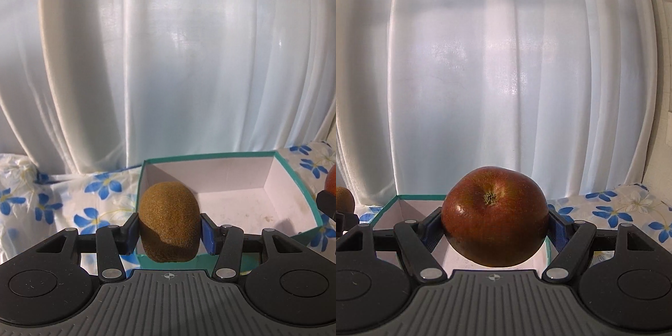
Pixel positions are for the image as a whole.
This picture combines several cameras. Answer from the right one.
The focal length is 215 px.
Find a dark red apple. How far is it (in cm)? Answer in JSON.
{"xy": [495, 216], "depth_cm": 10.0}
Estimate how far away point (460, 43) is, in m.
0.400
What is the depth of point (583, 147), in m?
0.497
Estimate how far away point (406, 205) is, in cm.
41.2
